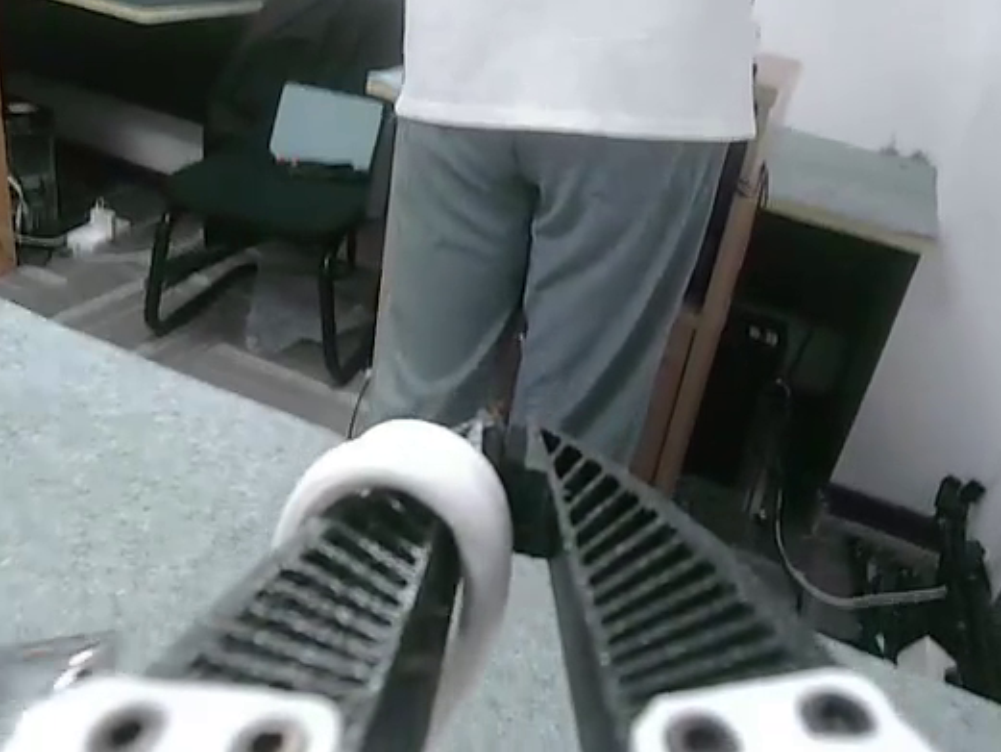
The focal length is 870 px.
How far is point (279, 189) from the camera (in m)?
1.783
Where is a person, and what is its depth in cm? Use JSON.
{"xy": [556, 91], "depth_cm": 79.3}
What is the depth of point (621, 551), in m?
0.102
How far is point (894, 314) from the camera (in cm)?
147.4
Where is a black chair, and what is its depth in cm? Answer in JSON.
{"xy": [250, 193], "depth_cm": 175.7}
